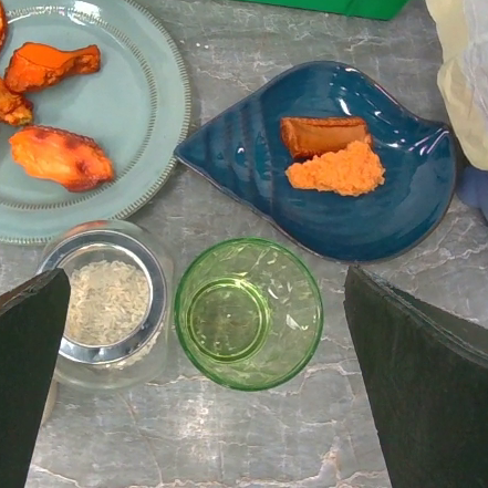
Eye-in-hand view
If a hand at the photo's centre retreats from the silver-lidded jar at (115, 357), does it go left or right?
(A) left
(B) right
B
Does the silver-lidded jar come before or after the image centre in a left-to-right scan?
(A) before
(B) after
A
